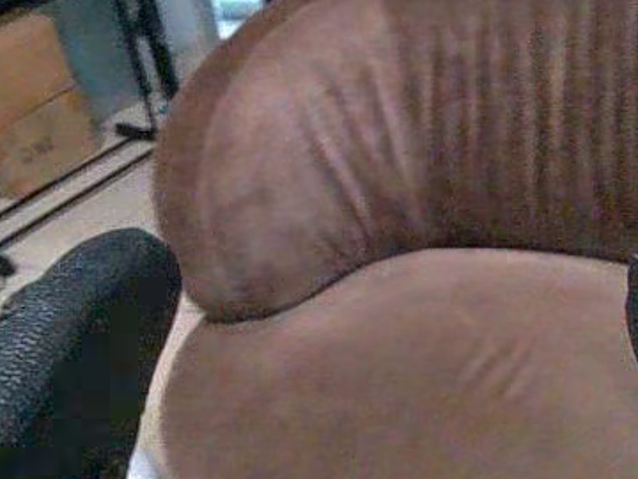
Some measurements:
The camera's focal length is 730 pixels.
<question>How far do you reckon the seat at (479, 416) is from the point at (427, 270)? Answer in a sentence.</question>
<answer>From the seat at (479, 416) to the point at (427, 270) it is 25.3 cm.</answer>
<question>Say how far the point at (27, 345) is from the point at (309, 158). Answer in a sentence.</question>
<answer>Between the point at (27, 345) and the point at (309, 158), the distance is 75.0 cm.</answer>
<question>Is distance camera to the point at (576, 394) smaller than 100 cm? (Y/N)</question>
<answer>Y</answer>
<question>Which is nearest the camera out of the seat at (479, 416) and the point at (27, 345)? Answer in a sentence.</question>
<answer>Of the seat at (479, 416) and the point at (27, 345), the camera is closer to the point at (27, 345).</answer>
<question>need distance the point at (559, 231) to the point at (224, 361)
Answer in a sentence.</question>
<answer>The point at (224, 361) lies at a distance from the point at (559, 231) of about 40.9 cm.</answer>
<question>Estimate how far the point at (576, 394) lies from the point at (534, 220) in the physical scene. Answer in a sentence.</question>
<answer>In the real scene, the point at (534, 220) and the point at (576, 394) are separated by 25.8 cm, point to point.</answer>
